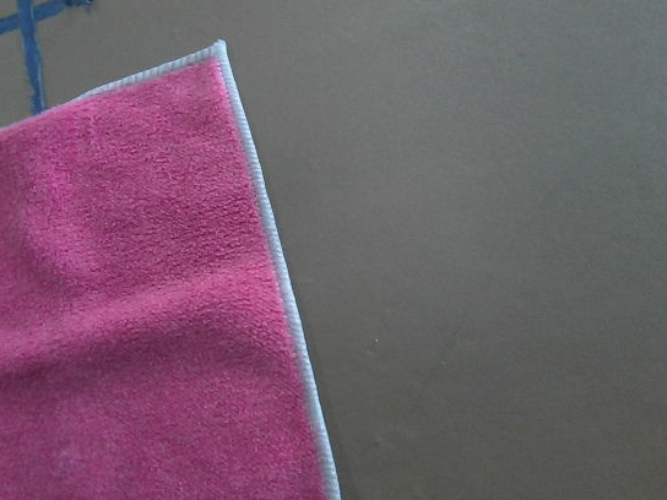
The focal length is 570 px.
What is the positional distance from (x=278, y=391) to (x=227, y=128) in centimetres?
12.5

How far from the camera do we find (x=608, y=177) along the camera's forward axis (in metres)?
0.239

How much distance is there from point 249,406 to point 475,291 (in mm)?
107

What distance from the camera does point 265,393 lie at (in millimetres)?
240

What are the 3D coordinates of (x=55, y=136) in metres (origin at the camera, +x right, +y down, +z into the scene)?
(-0.138, -0.056, 0.278)

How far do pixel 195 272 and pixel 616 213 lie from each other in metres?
0.181

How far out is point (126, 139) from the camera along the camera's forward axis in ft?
0.910

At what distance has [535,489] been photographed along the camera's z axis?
21.9cm

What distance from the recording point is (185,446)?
0.239m

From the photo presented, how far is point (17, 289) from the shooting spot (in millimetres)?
269

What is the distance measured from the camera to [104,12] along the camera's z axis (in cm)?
30.0

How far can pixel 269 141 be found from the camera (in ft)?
0.878

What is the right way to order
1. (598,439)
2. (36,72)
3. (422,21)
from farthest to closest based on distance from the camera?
(36,72), (422,21), (598,439)

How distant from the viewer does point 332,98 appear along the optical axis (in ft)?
0.877

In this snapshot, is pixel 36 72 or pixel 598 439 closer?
pixel 598 439

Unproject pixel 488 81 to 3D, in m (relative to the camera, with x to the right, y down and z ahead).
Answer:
(0.069, -0.075, 0.257)

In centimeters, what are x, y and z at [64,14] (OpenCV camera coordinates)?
(-14.6, -12.8, 30.4)

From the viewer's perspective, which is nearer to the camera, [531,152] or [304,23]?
[531,152]

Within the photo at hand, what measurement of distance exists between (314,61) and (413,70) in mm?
48

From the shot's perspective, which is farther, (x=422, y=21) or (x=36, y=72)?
(x=36, y=72)

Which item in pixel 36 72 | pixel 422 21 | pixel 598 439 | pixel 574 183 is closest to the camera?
pixel 598 439

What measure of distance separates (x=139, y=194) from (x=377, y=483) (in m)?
0.169

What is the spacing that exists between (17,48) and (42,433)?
0.673ft
